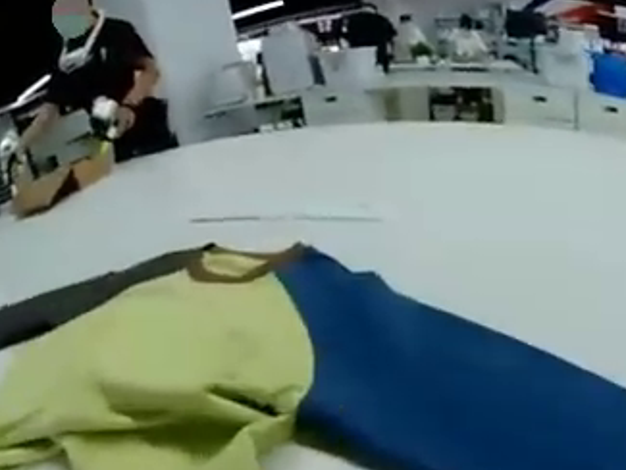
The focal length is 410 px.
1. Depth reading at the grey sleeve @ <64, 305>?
0.423 m
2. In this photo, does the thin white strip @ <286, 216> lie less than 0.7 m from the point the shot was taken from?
yep
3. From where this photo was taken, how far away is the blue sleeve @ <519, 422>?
0.185 m
